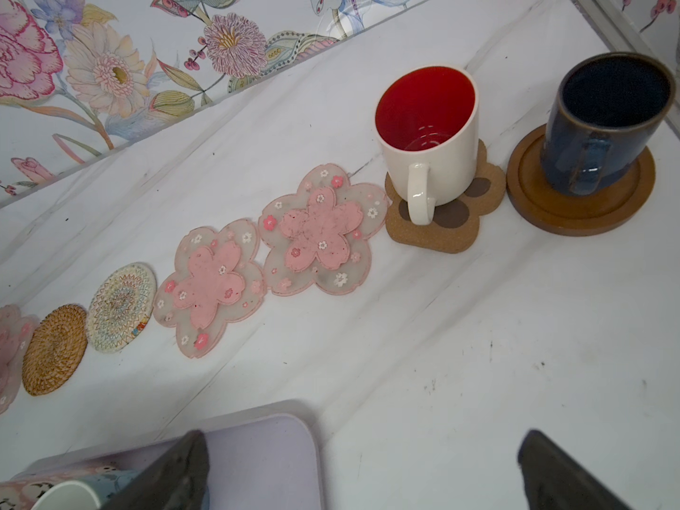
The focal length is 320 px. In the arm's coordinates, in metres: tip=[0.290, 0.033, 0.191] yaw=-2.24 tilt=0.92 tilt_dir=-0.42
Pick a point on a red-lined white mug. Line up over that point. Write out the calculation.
Red-lined white mug: pixel (427, 111)
Spot straight below the gripper: (425, 427)
Gap right in the picture ~ 0.029 m
Gap up in the picture ~ 0.250 m
Picture right, in the arm's axes = (cos(yaw), sin(yaw)) = (cos(-2.24), sin(-2.24)) = (-0.620, -0.784)
Picture up, in the arm's axes = (-sin(yaw), cos(yaw)) = (0.784, -0.620)
Move = gap right * picture right + gap up * picture up = 0.029 * (-0.620, -0.784) + 0.250 * (0.784, -0.620) = (0.178, -0.178) m
New position = tip + move = (0.290, 0.033) + (0.178, -0.178) = (0.468, -0.145) m
Distance to move = sqrt(0.178**2 + (-0.178)**2) = 0.252 m
Lined up already (within 0.02 m)? 0.252 >= 0.02, so no
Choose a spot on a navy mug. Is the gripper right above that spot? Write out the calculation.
Navy mug: pixel (616, 93)
Spot straight below the gripper: (425, 427)
Gap right in the picture ~ 0.162 m
Gap up in the picture ~ 0.207 m
Picture right, in the arm's axes = (cos(yaw), sin(yaw)) = (cos(-2.24), sin(-2.24)) = (-0.620, -0.784)
Picture up, in the arm's axes = (-sin(yaw), cos(yaw)) = (0.784, -0.620)
Move = gap right * picture right + gap up * picture up = 0.162 * (-0.620, -0.784) + 0.207 * (0.784, -0.620) = (0.062, -0.255) m
New position = tip + move = (0.290, 0.033) + (0.062, -0.255) = (0.352, -0.222) m
Distance to move = sqrt(0.062**2 + (-0.255)**2) = 0.262 m
Lined up (within 0.02 m)? 0.262 >= 0.02, so no
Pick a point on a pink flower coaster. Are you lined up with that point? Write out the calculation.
Pink flower coaster: pixel (317, 225)
Spot straight below the gripper: (425, 427)
Gap right in the picture ~ -0.101 m
Gap up in the picture ~ 0.189 m
Picture right, in the arm's axes = (cos(yaw), sin(yaw)) = (cos(-2.24), sin(-2.24)) = (-0.620, -0.784)
Picture up, in the arm's axes = (-sin(yaw), cos(yaw)) = (0.784, -0.620)
Move = gap right * picture right + gap up * picture up = -0.101 * (-0.620, -0.784) + 0.189 * (0.784, -0.620) = (0.211, -0.038) m
New position = tip + move = (0.290, 0.033) + (0.211, -0.038) = (0.501, -0.005) m
Distance to move = sqrt(0.211**2 + (-0.038)**2) = 0.214 m
Lined up (within 0.02 m)? 0.214 >= 0.02, so no
